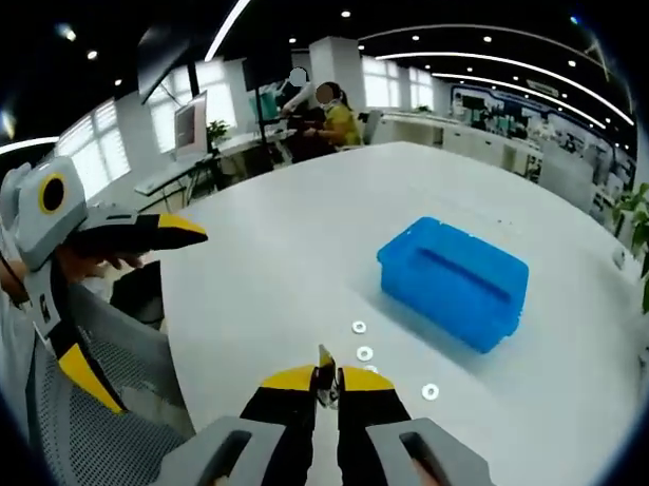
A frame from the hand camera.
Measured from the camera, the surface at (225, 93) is 324 cm away.
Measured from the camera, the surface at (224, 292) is 28 cm away.
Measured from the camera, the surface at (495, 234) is 33 cm away.
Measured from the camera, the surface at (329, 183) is 57 cm away.
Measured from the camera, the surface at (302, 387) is 7 cm away.
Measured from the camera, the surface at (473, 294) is 23 cm away.
